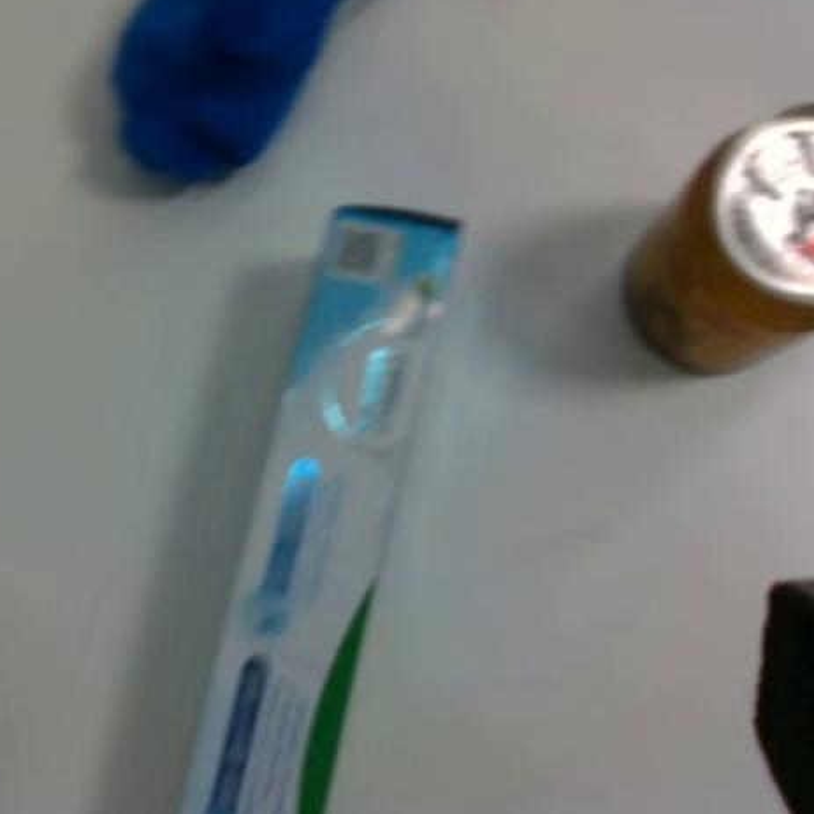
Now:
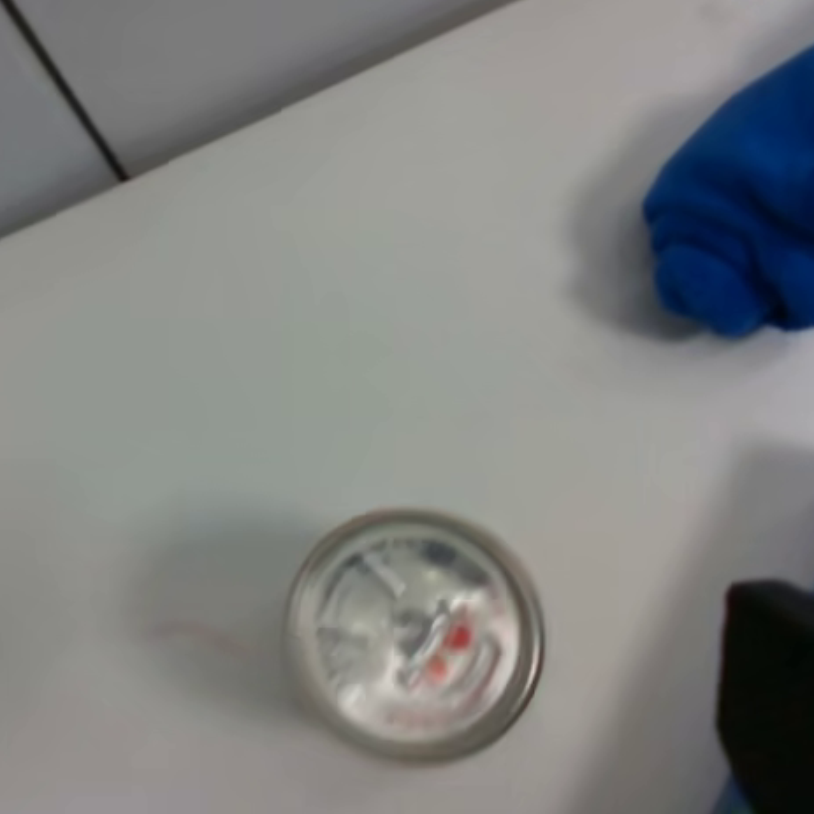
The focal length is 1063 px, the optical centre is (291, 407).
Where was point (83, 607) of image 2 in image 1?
out of view
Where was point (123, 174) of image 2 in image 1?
out of view
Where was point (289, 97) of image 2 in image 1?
out of view
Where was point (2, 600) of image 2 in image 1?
out of view
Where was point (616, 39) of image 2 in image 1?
out of view
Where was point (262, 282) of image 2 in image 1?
out of view
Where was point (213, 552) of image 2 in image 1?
out of view
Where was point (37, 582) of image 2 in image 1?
out of view
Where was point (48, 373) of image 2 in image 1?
out of view
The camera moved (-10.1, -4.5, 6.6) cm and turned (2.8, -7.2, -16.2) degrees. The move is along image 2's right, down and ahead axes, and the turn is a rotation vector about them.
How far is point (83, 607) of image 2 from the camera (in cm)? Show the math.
In image 1: out of view, so can't triangulate
Depth by eye: about 35.1 cm
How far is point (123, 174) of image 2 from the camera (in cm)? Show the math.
In image 1: out of view, so can't triangulate
Depth by eye: about 38.0 cm
